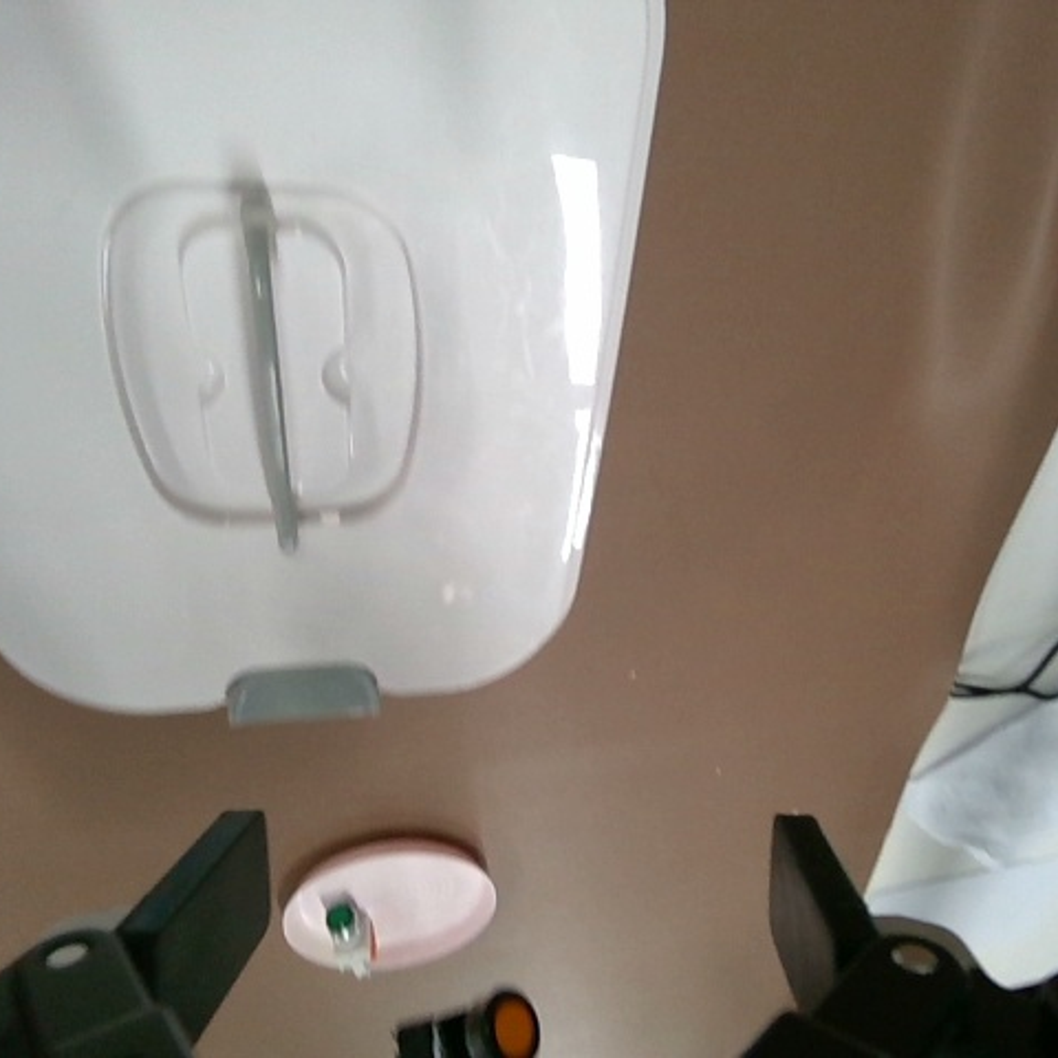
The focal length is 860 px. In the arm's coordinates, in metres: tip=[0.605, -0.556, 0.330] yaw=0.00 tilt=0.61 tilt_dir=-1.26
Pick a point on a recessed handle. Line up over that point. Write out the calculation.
Recessed handle: at (263, 364)
Where the gripper would land: (431, 409)
Error right in the image: about -0.053 m
Error up in the image: about 0.025 m
Image right, in the arm's axes = (cos(yaw), sin(yaw)) = (cos(0.00), sin(0.00)) = (1.000, 0.000)
Image up, in the arm's axes = (-sin(yaw), cos(yaw)) = (0.000, 1.000)
Move = error right * image right + error up * image up = -0.053 * (1.000, 0.000) + 0.025 * (0.000, 1.000) = (-0.053, 0.025) m
New position = tip + move = (0.605, -0.556) + (-0.053, 0.025) = (0.552, -0.531) m
Distance to move = sqrt((-0.053)^2 + 0.025^2) = 0.059 m
Lined up already (within 0.02 m)? 0.059 >= 0.02, so no
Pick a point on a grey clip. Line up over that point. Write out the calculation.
Grey clip: at (305, 695)
Where the gripper would land: (431, 409)
Error right in the image: about -0.071 m
Error up in the image: about -0.130 m
Image right, in the arm's axes = (cos(yaw), sin(yaw)) = (cos(0.00), sin(0.00)) = (1.000, 0.000)
Image up, in the arm's axes = (-sin(yaw), cos(yaw)) = (0.000, 1.000)
Move = error right * image right + error up * image up = -0.071 * (1.000, 0.000) + (-0.130) * (0.000, 1.000) = (-0.071, -0.130) m
New position = tip + move = (0.605, -0.556) + (-0.071, -0.130) = (0.534, -0.686) m
Distance to move = sqrt((-0.071)^2 + (-0.130)^2) = 0.148 m
Lined up already (within 0.02 m)? 0.148 >= 0.02, so no
